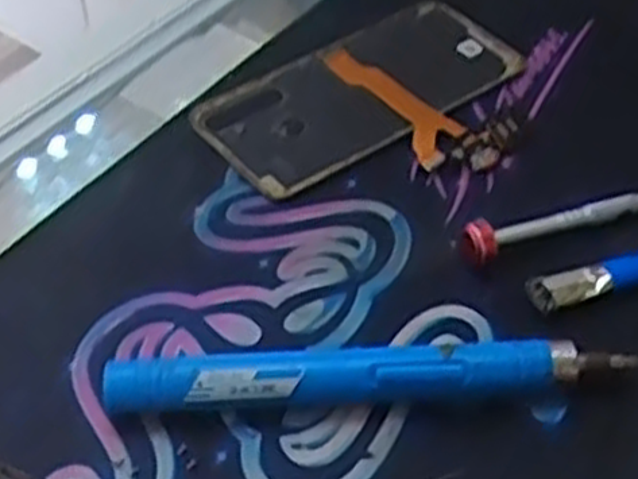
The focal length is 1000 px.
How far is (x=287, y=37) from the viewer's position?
49.4 centimetres

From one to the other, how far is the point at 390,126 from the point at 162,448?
18.2cm

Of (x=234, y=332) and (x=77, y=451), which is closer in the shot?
(x=77, y=451)

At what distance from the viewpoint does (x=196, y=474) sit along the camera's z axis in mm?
333

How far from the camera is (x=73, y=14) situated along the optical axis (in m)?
2.183

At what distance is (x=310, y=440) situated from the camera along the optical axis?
340 millimetres

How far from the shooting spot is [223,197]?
421mm

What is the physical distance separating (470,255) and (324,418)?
90 millimetres

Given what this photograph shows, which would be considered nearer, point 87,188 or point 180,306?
point 180,306

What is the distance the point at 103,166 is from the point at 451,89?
167mm

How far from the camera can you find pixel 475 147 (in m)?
0.433

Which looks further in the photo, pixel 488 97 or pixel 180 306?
pixel 488 97

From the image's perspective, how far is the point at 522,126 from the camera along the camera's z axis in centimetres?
44.5

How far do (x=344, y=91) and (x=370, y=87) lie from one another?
0.012 metres

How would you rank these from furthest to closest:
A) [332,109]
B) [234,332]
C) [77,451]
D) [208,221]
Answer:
[332,109]
[208,221]
[234,332]
[77,451]

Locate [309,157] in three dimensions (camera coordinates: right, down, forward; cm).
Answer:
(-0.4, -3.6, 43.7)

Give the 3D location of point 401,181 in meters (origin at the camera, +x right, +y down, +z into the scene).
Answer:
(0.035, -0.025, 0.425)

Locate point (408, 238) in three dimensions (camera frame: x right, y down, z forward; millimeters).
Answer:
(36, -1, 406)

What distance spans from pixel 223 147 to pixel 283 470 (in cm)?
16.2

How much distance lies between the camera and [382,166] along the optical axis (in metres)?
0.432

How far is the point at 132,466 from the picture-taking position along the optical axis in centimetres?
33.5

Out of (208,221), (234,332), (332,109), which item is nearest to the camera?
(234,332)

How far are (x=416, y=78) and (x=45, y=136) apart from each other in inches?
7.11
